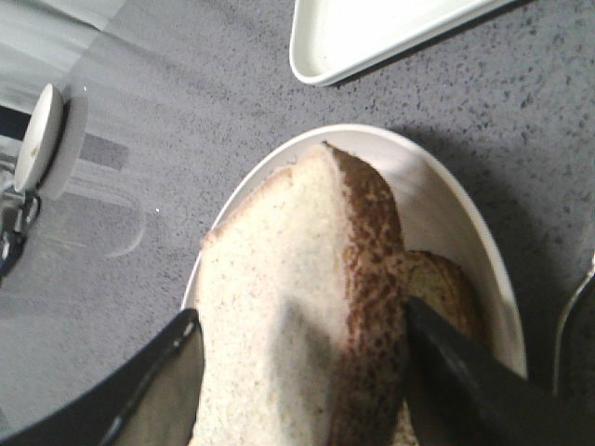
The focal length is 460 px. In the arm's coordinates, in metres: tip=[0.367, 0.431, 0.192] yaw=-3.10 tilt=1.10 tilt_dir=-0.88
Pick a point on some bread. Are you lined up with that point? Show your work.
Bread: pixel (309, 274)
Going straight down, the gripper lands at: (306, 337)
Error right in the picture ≈ 0.004 m
Error up in the picture ≈ 0.016 m
Picture right, in the arm's axes = (cos(yaw), sin(yaw)) = (cos(-3.10), sin(-3.10)) = (-0.999, -0.042)
Picture up, in the arm's axes = (-sin(yaw), cos(yaw)) = (0.042, -0.999)
Move = error right × picture right + error up × picture up = 0.004 × (-0.999, -0.042) + 0.016 × (0.042, -0.999) = (-0.003, -0.016) m
New position = tip + move = (0.367, 0.431) + (-0.003, -0.016) = (0.364, 0.415) m
Distance to move = √((-0.003)² + (-0.016)²) = 0.016 m
Lined up (within 0.02 m)? 0.016 < 0.02, so yes
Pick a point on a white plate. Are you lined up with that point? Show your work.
White plate: pixel (442, 223)
Going straight down, the gripper lands at: (306, 337)
Error right in the picture ≈ 0.006 m
Error up in the picture ≈ 0.046 m
Picture right, in the arm's axes = (cos(yaw), sin(yaw)) = (cos(-3.10), sin(-3.10)) = (-0.999, -0.042)
Picture up, in the arm's axes = (-sin(yaw), cos(yaw)) = (0.042, -0.999)
Move = error right × picture right + error up × picture up = 0.006 × (-0.999, -0.042) + 0.046 × (0.042, -0.999) = (-0.004, -0.046) m
New position = tip + move = (0.367, 0.431) + (-0.004, -0.046) = (0.363, 0.385) m
Distance to move = √((-0.004)² + (-0.046)²) = 0.046 m
Lined up (within 0.02 m)? 0.046 ≥ 0.02, so no
